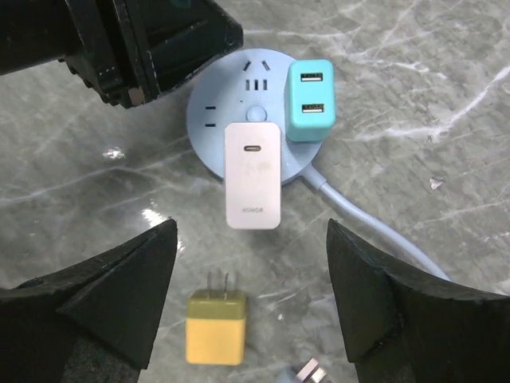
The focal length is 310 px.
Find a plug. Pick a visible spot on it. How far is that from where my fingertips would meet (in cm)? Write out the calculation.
Where the fingertips would meet: at (249, 228), depth: about 14.9 cm
Plug: at (311, 113), depth: about 17.5 cm
Ahead = object depth - fingertip depth = 17.5 - 14.9 = 2.6 cm
Right of the fingertips: about 3.3 cm
Down from the fingertips: about -6.1 cm
Total distance = sqrt(ahead^2 + right^2 + down^2) = sqrt(2.6^2 + 3.3^2 + (-6.1)^2) = 7.4 cm
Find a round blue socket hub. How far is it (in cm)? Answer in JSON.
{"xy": [240, 88], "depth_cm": 22.4}
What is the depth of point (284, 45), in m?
0.256
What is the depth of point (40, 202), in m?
0.251
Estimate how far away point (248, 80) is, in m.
0.224
